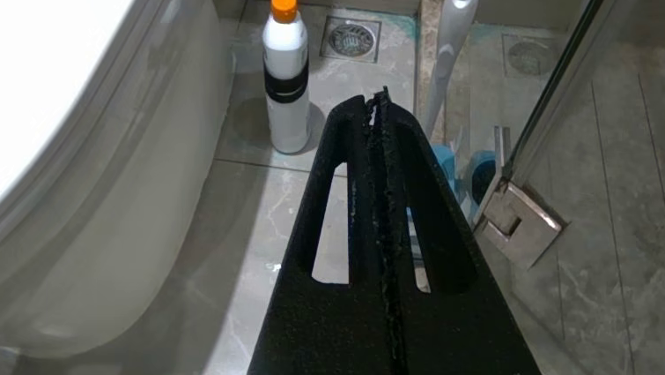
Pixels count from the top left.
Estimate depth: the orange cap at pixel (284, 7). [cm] About 65.9 cm
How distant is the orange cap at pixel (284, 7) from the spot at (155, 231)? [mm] About 308 mm
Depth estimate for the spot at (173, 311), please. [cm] About 75.0 cm
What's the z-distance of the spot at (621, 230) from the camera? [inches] About 16.2 in
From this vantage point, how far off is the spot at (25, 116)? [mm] About 358 mm
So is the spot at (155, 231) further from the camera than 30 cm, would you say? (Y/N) Y
